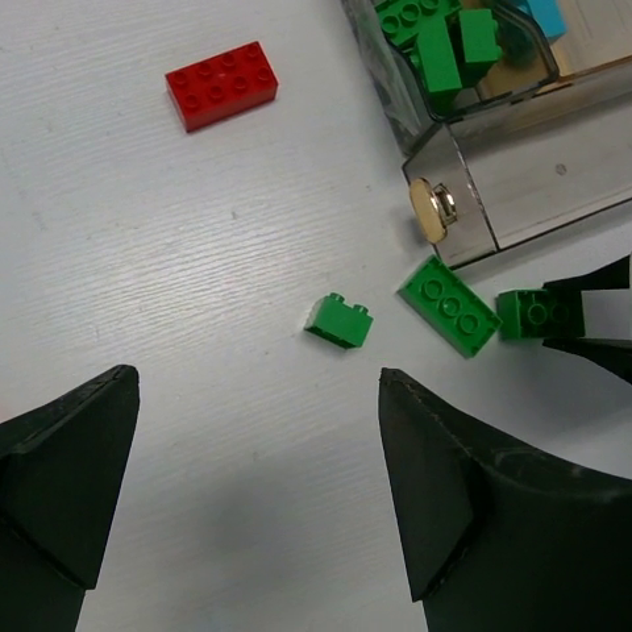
**Given that the green lego @ column 435, row 292 won't move, must the red lego @ column 215, row 88 go left or right to reach it?**
Right

**In the picture, does the path from the green lego @ column 435, row 292 to the red lego @ column 215, row 88 go down or up?**
Up

